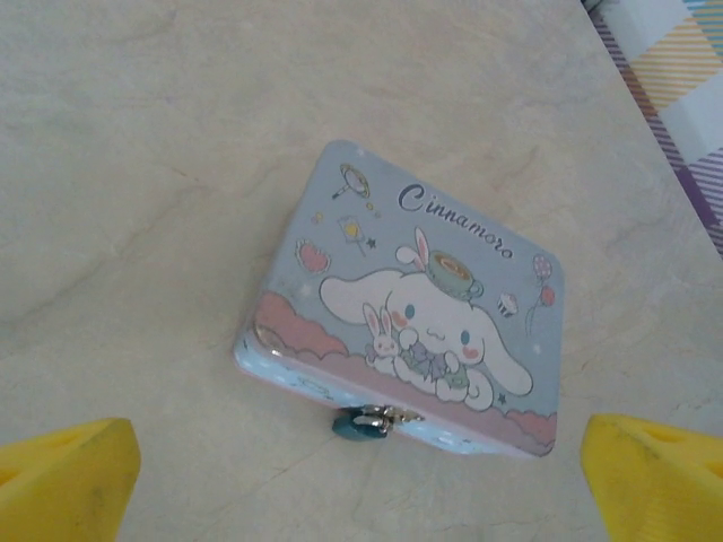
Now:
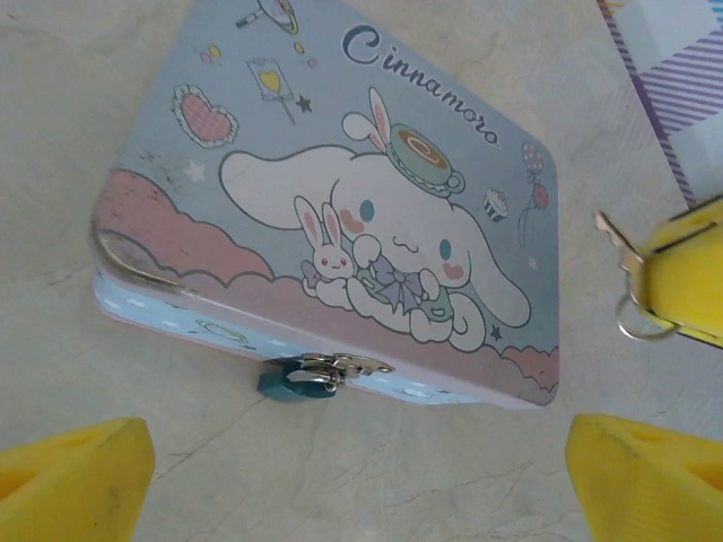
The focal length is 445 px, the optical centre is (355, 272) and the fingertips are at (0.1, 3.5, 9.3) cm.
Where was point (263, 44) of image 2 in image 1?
[347, 207]
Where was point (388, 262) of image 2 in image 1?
[422, 346]
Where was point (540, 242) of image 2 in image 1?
[545, 331]
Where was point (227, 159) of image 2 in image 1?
[324, 282]
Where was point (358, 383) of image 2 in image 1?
[404, 430]
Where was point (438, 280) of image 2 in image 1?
[458, 359]
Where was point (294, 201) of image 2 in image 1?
[363, 306]
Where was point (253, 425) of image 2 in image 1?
[328, 454]
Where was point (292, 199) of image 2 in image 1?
[361, 305]
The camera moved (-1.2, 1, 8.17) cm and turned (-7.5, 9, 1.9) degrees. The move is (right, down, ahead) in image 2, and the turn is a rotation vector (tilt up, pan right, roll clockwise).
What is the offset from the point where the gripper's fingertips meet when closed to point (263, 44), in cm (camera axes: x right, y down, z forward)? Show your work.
Same point in image 1: (347, 207)
Lens distortion: small
Without the rotation = (347, 207) rotated by (7.5, -9, -1.9) degrees = (272, 146)
Disparity in y = 146 − 44 = 102 px
Pixels from centre = 146 − 272 = -126 px
Depth = (focal length × move down − pixels from centre × move ahead) / disparity = (445 × 1 − (-126) × 8.17) / 102 = (445 − (-1029.42)) / 102 = 1474.42 / 102 = 14.5 cm
Right of the camera = (x − centre x) × depth / focal length = (263 − 355) × 14.5 / 445 = -3.0 cm
Down from the camera = (y − centre y) × depth / focal length = (44 − 272) × 14.5 / 445 = -7.4 cm
Offset = (right, down, depth) − fingertips = (-3.0, -7.4, 14.5) − (0.1, 3.5, 9.3) = (-3.1, -10.9, 5.2) cm
Would closing now pinch that exact spot? no
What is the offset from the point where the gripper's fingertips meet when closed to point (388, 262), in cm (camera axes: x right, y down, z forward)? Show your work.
Same point in image 1: (422, 346)
Lens distortion: small
Without the rotation = (422, 346) rotated by (7.5, -9, -1.9) degrees = (353, 285)
Disparity in x = 353 − 388 = -35 px
Pixels from centre = 353 − 355 = -2 px
Depth = (focal length × move right − pixels from centre × move ahead) / disparity = (445 × (-1.2) − (-2) × 8.17) / (-35) = (-534 − (-16.34)) / (-35) = -517.66 / (-35) = 14.8 cm
Right of the camera = (x − centre x) × depth / focal length = (388 − 355) × 14.8 / 445 = 1.1 cm
Down from the camera = (y − centre y) × depth / focal length = (262 − 272) × 14.8 / 445 = -0.3 cm
Offset = (right, down, depth) − fingertips = (1.1, -0.3, 14.8) − (0.1, 3.5, 9.3) = (1.0, -3.8, 5.5) cm
Would closing now pinch that exact spot? no
